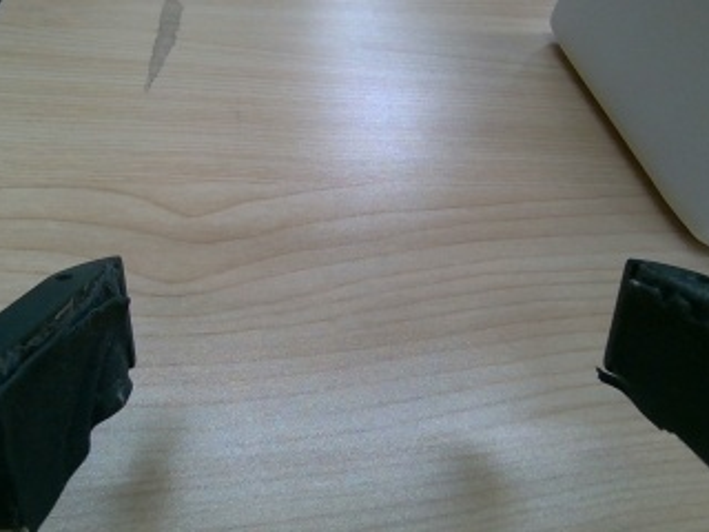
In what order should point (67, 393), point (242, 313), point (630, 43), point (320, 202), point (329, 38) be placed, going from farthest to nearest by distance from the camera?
point (329, 38) → point (630, 43) → point (320, 202) → point (242, 313) → point (67, 393)

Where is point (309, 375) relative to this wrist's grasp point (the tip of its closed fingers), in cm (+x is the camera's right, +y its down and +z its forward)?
(-1.3, 2.5, 0.6)

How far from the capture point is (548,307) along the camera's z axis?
14.4 centimetres

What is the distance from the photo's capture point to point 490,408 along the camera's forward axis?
0.121 m

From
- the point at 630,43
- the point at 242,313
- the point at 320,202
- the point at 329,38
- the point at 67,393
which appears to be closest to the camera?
the point at 67,393

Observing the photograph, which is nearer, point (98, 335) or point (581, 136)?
point (98, 335)

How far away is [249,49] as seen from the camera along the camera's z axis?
0.671ft

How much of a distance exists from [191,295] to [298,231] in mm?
38

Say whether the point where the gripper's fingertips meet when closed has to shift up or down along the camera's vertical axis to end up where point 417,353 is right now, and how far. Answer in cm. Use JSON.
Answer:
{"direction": "down", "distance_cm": 2.1}

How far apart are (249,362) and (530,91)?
0.176 metres

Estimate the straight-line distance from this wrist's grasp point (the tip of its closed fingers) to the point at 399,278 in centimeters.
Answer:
3.2

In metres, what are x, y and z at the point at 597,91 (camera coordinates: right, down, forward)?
(0.102, -0.073, 0.210)

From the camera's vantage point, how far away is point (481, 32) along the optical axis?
0.807ft

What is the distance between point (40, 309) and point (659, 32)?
0.673 ft

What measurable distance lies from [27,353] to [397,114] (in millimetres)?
163

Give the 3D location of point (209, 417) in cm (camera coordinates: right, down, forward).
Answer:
(-3.3, 3.5, 10.8)

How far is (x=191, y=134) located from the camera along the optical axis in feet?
0.544

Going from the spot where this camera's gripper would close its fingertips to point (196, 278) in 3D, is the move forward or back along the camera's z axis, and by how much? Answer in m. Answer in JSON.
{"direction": "forward", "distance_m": 0.018}

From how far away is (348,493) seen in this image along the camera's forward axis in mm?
103

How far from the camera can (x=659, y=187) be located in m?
0.177

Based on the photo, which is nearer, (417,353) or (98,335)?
(98,335)

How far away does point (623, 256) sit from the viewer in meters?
0.162

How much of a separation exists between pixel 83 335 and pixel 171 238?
73 mm

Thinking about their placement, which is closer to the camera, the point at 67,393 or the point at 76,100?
the point at 67,393

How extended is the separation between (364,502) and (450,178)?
112 millimetres

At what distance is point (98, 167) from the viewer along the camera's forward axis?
0.490ft

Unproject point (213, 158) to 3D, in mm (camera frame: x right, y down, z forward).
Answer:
(-48, -36, 160)
